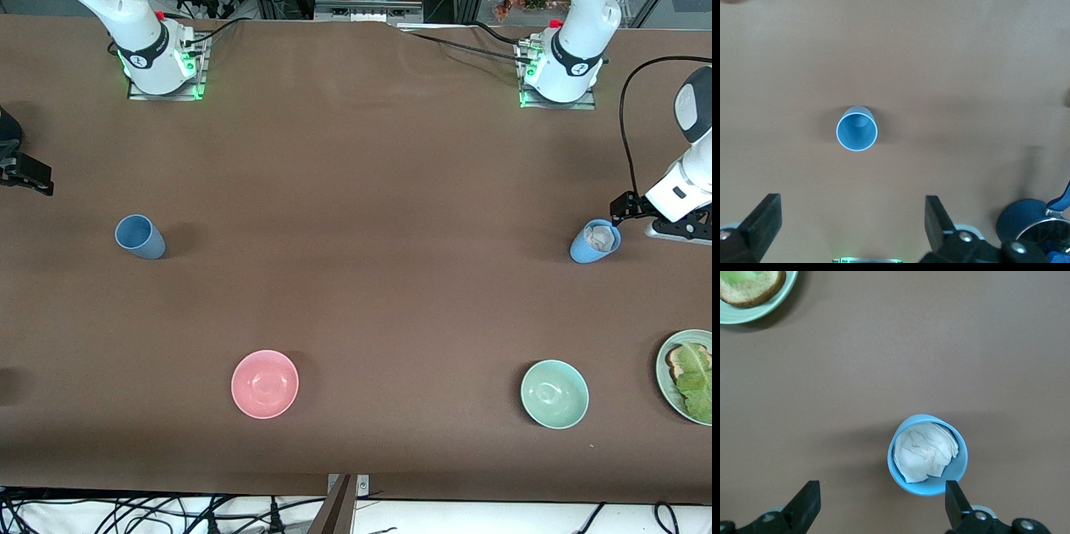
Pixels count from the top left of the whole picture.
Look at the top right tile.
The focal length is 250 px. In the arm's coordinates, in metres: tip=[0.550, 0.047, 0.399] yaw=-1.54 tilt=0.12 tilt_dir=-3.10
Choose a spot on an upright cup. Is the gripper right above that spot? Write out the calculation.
Upright cup: pixel (857, 129)
Going straight down, the gripper lands at: (864, 96)
Error right in the image ≈ -0.018 m
Error up in the image ≈ -0.073 m
Image right, in the arm's axes = (cos(yaw), sin(yaw)) = (cos(-1.54), sin(-1.54)) = (0.031, -1.000)
Image up, in the arm's axes = (-sin(yaw), cos(yaw)) = (1.000, 0.031)
Move = error right × image right + error up × image up = -0.018 × (0.031, -1.000) + (-0.073) × (1.000, 0.031) = (-0.074, 0.016) m
Target = tip + move = (0.550, 0.047) + (-0.074, 0.016) = (0.476, 0.063) m
Distance to move = √((-0.074)² + 0.016²) = 0.076 m
Lined up (within 0.02 m)? 0.076 ≥ 0.02, so no
